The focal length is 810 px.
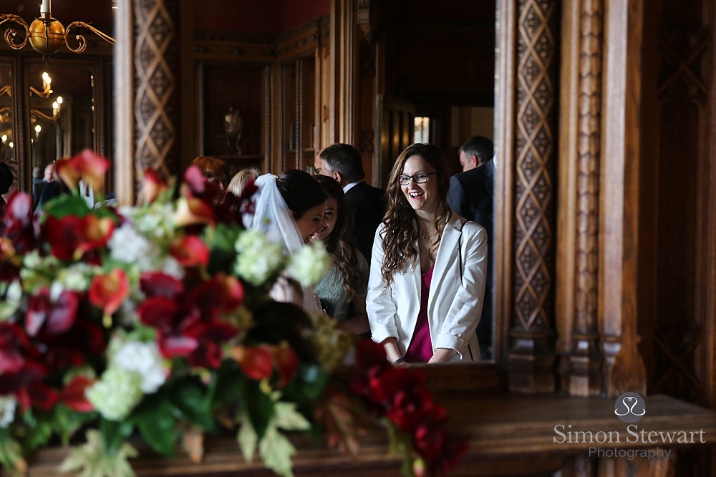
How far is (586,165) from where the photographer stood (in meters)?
1.79

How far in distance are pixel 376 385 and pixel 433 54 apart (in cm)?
551

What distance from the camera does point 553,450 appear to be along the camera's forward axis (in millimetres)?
1615

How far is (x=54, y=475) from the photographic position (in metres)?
1.37

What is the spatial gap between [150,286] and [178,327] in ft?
0.27

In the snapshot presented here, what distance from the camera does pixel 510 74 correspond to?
1.83m

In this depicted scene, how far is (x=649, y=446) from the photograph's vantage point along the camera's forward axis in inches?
65.9

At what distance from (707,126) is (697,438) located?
29.4 inches

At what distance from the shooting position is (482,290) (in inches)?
113

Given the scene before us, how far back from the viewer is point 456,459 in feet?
4.76

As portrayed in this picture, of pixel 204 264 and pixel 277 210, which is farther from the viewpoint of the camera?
pixel 277 210

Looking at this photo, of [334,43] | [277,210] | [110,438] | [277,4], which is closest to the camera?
[110,438]

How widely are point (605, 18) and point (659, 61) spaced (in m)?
0.20

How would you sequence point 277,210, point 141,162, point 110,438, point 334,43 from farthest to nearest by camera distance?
point 334,43, point 277,210, point 141,162, point 110,438

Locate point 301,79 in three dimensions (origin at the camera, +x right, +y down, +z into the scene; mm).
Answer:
(-516, -1440, 7379)

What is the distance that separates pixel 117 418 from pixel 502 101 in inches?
42.6

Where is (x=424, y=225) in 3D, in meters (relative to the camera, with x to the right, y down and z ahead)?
(0.25, -0.05, 3.00)

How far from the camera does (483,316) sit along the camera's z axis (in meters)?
3.52

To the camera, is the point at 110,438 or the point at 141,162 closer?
the point at 110,438

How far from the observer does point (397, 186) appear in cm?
311

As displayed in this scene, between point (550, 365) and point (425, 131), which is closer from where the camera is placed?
point (550, 365)

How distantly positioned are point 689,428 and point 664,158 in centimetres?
65

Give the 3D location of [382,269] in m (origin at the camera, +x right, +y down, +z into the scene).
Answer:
(0.09, 0.11, 2.94)
